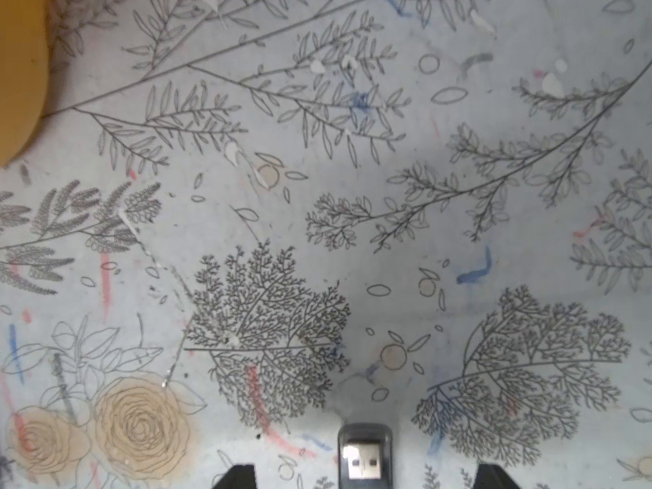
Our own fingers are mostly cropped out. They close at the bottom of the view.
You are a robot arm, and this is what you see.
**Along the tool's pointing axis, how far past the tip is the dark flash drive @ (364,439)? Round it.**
2cm

